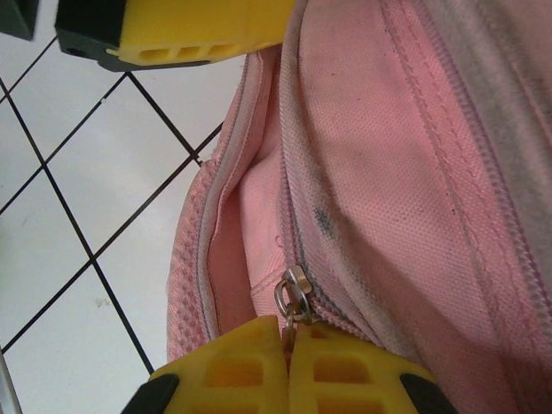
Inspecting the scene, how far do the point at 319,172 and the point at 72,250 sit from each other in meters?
0.22

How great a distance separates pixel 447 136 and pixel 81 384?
0.808 ft

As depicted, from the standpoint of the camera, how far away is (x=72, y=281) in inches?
9.41

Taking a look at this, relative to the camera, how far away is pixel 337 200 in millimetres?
91

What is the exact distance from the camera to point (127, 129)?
25.2 cm

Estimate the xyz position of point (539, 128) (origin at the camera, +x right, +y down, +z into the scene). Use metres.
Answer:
(0.060, -0.018, 0.079)

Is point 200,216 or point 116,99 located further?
point 116,99

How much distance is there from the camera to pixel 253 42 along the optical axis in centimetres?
11.6

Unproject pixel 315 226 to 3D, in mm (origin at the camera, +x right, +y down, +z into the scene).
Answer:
(10, 5, 90)

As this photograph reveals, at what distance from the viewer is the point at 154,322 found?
208mm

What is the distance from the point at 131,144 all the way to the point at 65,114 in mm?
82

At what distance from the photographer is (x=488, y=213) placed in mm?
84

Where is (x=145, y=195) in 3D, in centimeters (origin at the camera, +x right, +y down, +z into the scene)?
(-8.6, -0.8, 23.2)

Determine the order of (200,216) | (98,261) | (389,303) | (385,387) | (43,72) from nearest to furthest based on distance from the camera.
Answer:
(385,387), (389,303), (200,216), (98,261), (43,72)

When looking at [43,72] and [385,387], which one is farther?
[43,72]

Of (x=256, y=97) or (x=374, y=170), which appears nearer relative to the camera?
(x=374, y=170)

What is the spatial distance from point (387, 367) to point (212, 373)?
33 mm

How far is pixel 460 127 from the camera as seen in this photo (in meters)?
0.09

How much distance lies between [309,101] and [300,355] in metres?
0.07

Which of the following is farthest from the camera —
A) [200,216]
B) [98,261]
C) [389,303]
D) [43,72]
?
[43,72]

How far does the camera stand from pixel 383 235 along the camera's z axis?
0.287 ft

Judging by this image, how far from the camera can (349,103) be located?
0.326 feet
